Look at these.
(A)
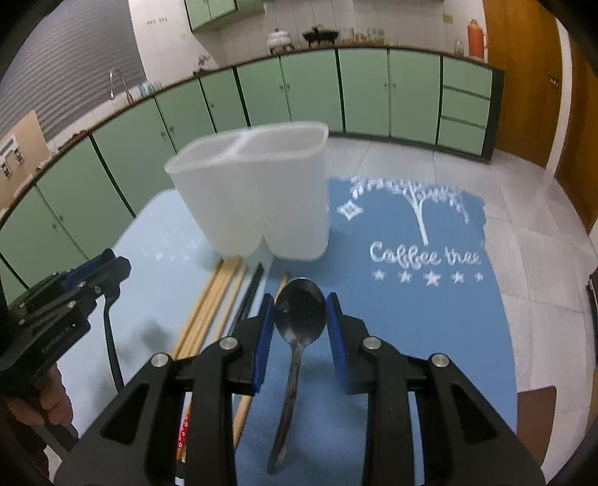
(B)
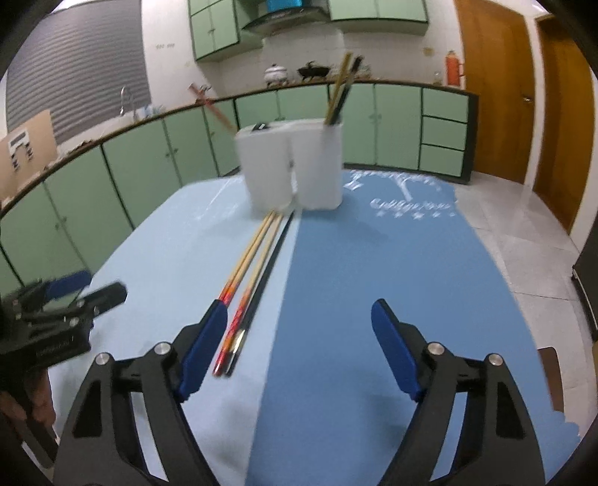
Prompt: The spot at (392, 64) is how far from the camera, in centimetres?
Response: 151.5

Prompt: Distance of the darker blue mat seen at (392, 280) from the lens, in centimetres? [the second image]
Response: 20.7

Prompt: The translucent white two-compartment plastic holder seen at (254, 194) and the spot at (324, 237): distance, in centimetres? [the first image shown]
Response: 8.1

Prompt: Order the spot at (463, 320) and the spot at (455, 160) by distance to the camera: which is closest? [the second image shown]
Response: spot at (463, 320)

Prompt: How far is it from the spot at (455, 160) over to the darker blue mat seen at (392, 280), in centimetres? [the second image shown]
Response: 179.7

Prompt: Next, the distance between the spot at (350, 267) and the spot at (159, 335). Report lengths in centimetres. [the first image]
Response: 21.3

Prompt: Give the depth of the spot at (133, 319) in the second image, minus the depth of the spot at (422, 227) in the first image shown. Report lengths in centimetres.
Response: -5.1

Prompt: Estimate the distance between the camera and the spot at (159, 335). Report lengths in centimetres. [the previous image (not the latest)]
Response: 19.6

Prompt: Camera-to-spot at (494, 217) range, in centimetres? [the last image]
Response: 111.6

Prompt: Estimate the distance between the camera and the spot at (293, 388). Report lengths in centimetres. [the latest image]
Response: 13.8

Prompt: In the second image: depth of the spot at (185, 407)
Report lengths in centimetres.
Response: 12.4

